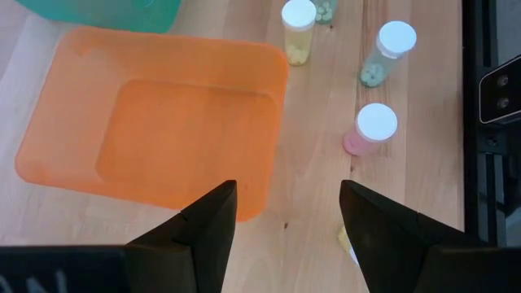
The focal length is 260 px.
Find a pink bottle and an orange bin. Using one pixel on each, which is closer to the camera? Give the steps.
Pink bottle: at (375, 127), depth ≈ 17.8 cm
Orange bin: at (155, 125), depth ≈ 25.9 cm
Compare the depths: 17.8 < 25.9
Closer: pink bottle
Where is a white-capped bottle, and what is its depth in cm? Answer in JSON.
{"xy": [396, 33], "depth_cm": 19.2}
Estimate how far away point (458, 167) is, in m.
0.228
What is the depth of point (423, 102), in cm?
24.3
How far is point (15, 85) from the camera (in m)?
0.283
